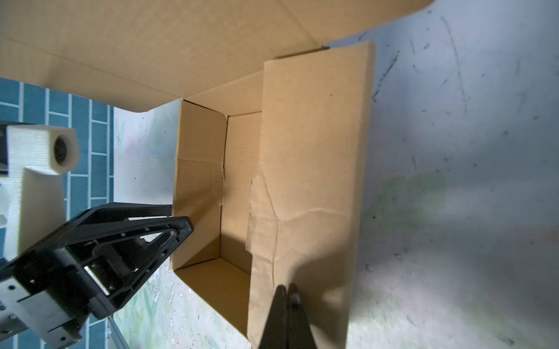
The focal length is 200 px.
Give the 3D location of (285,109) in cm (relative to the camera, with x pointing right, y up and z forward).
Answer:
(0.1, 3.2, 9.3)

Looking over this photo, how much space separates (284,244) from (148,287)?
0.425 m

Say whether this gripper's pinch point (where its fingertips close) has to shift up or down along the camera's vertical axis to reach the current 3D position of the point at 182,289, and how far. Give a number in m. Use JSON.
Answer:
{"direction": "down", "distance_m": 0.100}

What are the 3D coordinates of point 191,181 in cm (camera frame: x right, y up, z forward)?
(-8.7, -0.1, 18.9)

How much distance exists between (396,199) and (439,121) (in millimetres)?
44

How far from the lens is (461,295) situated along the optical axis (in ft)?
0.318

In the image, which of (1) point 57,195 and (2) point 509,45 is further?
(1) point 57,195

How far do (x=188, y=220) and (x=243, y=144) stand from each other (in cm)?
8.4

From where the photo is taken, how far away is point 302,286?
3.50 inches

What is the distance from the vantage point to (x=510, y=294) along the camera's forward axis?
0.087m

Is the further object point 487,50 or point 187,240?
point 187,240

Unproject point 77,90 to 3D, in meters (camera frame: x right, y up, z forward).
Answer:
(-0.163, 0.067, 0.156)

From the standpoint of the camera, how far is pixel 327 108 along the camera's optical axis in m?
0.082

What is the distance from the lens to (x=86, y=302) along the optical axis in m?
0.137

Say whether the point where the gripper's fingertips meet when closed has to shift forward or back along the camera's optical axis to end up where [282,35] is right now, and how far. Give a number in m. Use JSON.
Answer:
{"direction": "back", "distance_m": 0.021}

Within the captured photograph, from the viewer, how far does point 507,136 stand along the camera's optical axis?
0.290ft

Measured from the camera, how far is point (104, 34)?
7.9 centimetres

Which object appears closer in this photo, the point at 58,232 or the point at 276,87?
the point at 276,87

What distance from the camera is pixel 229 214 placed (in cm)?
20.8

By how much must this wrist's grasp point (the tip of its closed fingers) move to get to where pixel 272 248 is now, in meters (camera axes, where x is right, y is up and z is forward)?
(-0.005, 0.019, 0.004)

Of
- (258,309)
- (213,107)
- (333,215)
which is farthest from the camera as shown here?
(213,107)

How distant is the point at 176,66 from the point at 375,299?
0.555ft

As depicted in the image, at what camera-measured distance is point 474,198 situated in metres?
0.095

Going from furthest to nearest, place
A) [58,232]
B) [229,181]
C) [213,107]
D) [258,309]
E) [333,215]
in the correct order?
[229,181] > [213,107] > [58,232] > [258,309] > [333,215]

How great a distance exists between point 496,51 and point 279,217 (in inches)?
4.92

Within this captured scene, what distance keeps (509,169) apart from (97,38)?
0.612 feet

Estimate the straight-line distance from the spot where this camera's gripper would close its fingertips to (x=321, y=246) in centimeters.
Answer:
3.2
